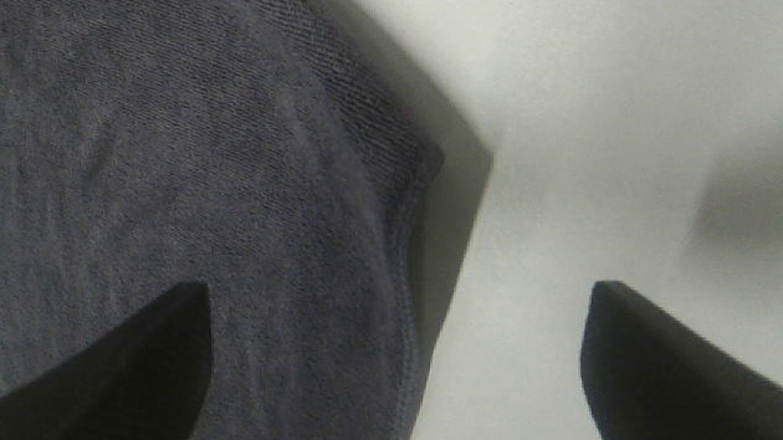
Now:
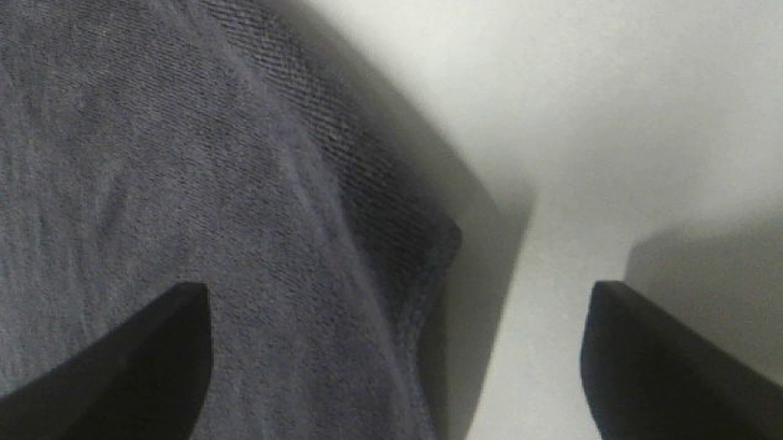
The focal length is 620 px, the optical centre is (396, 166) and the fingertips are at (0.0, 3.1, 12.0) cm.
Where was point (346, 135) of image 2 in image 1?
[348, 68]
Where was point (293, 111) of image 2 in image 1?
[298, 48]
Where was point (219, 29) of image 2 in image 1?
out of view
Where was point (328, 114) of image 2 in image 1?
[332, 51]
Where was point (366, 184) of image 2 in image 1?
[365, 109]
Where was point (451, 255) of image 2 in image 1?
[437, 168]
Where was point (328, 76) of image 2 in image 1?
[331, 18]
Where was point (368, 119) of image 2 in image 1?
[366, 56]
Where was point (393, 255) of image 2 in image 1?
[389, 167]
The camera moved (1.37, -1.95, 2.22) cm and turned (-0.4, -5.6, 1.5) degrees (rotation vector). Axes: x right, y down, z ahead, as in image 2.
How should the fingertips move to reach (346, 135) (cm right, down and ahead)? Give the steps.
Same point in image 1: (348, 68)
Lens distortion: small
With the camera's turn undone = (348, 68) rotated by (0.4, 5.6, -1.5) degrees = (406, 64)
Parallax in y = 64 − 135 = -71 px
Pixels from centre = 64 − 166 = -102 px
Depth = (focal length × move down − pixels from centre × move ahead) / parallax = (620 × (-1.95) − (-102) × 2.22) / (-71) = (-1209 − (-226.44)) / (-71) = -982.56 / (-71) = 13.8 cm
Right of the camera = (x − centre x) × depth / focal length = (346 − 396) × 13.8 / 620 = -1.1 cm
Down from the camera = (y − centre y) × depth / focal length = (135 − 166) × 13.8 / 620 = -0.7 cm
Offset = (right, down, depth) − fingertips = (-1.1, -0.7, 13.8) − (0.0, 3.1, 12.0) = (-1.1, -3.8, 1.8) cm
If I closed now, would that point be between the fingertips? no
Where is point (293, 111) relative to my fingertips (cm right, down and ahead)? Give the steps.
Same point in image 1: (298, 48)
Lens distortion: small
With the camera's turn undone = (298, 48) rotated by (0.4, 5.6, -1.5) degrees = (356, 47)
Parallax in y = 47 − 111 = -64 px
Pixels from centre = 47 − 166 = -119 px
Depth = (focal length × move down − pixels from centre × move ahead) / parallax = (620 × (-1.95) − (-119) × 2.22) / (-64) = (-1209 − (-264.18)) / (-64) = -944.82 / (-64) = 14.8 cm
Right of the camera = (x − centre x) × depth / focal length = (293 − 396) × 14.8 / 620 = -2.5 cm
Down from the camera = (y − centre y) × depth / focal length = (111 − 166) × 14.8 / 620 = -1.3 cm
Offset = (right, down, depth) − fingertips = (-2.5, -1.3, 14.8) − (0.0, 3.1, 12.0) = (-2.5, -4.4, 2.8) cm
If I closed now, would that point be between the fingertips? no
